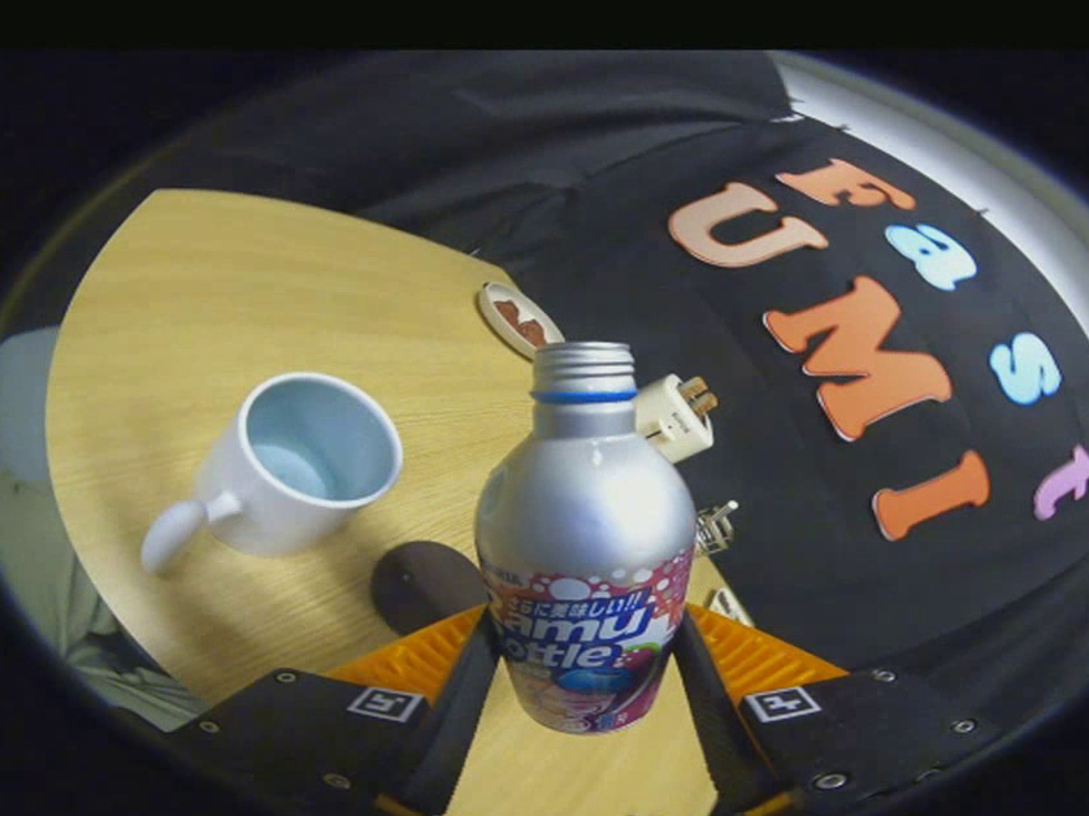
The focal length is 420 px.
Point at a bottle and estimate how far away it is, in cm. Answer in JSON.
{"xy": [585, 552], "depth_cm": 10.2}
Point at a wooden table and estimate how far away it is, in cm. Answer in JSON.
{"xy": [254, 280], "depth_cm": 25.2}
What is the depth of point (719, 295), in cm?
84.4
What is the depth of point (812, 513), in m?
0.754
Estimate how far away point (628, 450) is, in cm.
11.4
